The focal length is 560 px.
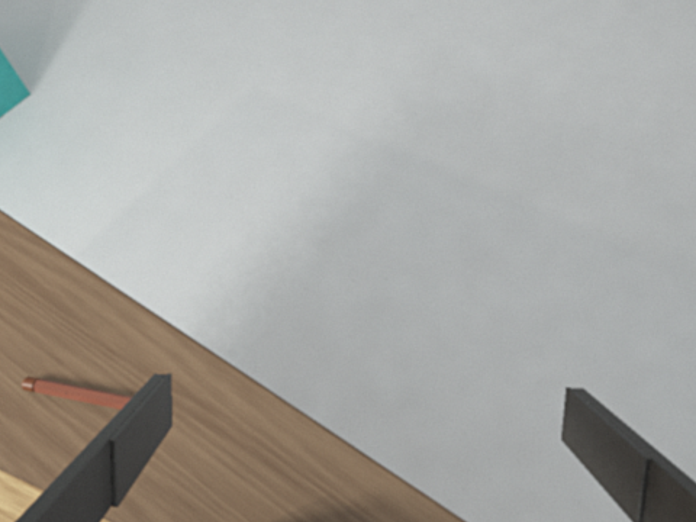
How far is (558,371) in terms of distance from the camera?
1.062 meters

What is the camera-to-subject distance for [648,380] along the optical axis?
1.044m

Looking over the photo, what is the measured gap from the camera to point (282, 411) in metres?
0.314

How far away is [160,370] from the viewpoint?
0.331 metres

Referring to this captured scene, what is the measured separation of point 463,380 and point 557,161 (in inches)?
24.06

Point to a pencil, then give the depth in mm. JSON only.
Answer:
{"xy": [74, 392], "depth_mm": 318}

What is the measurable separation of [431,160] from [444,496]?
77.3cm

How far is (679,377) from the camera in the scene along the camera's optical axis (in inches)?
41.12

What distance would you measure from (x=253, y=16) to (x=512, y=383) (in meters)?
1.356

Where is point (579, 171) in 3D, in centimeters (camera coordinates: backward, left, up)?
(-132.4, -54.0, 20.9)

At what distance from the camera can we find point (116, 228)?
1.309m

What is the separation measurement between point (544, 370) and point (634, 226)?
0.411m

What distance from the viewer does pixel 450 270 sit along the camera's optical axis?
1196 millimetres

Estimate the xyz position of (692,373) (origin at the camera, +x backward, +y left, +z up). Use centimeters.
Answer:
(-104.8, -63.3, -20.7)

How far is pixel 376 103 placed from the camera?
1491mm
